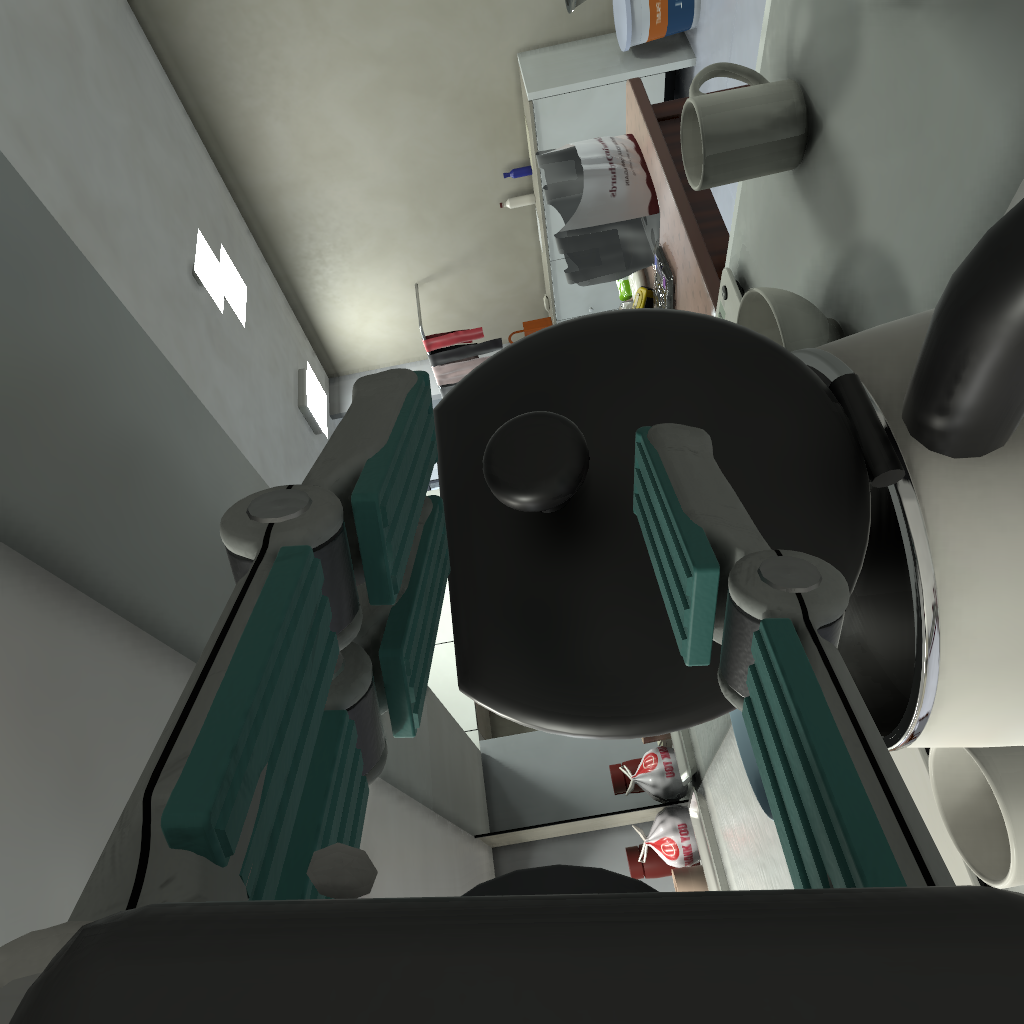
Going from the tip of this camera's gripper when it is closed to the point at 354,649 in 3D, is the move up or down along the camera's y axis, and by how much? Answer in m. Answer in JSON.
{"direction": "down", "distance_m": 0.019}

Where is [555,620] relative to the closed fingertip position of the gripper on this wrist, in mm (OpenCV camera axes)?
(5, 23, 34)

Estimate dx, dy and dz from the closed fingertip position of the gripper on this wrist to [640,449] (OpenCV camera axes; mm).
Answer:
(19, -13, 6)

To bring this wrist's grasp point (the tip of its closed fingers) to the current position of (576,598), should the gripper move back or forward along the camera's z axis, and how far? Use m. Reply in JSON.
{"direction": "forward", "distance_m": 0.034}

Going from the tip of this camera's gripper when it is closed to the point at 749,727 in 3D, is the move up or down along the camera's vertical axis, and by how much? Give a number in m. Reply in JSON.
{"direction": "down", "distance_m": 0.026}

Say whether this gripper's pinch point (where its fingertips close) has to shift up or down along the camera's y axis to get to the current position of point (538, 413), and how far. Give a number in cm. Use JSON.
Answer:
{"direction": "up", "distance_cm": 2.3}

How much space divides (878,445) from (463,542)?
9.8 centimetres

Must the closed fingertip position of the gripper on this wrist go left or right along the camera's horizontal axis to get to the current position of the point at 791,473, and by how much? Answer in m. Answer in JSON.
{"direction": "right", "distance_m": 0.058}

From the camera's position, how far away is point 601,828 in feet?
8.97

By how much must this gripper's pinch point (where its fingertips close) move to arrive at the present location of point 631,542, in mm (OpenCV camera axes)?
(22, 6, 36)

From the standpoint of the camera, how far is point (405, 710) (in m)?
0.12

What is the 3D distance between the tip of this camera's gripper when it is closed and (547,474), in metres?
0.03

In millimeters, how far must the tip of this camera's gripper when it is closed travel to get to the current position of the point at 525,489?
29

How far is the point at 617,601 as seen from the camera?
0.16 metres

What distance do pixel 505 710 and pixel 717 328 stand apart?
0.11 m

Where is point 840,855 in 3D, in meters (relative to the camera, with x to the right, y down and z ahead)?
(0.029, 0.030, 0.066)

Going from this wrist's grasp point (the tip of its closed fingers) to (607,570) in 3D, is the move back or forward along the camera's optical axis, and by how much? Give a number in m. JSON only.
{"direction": "forward", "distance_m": 0.035}

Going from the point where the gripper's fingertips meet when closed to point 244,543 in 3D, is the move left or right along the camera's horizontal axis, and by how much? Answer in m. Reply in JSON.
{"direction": "left", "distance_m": 0.036}

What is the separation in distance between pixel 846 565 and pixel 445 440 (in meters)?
0.10

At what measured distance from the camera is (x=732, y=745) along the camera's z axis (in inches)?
61.29
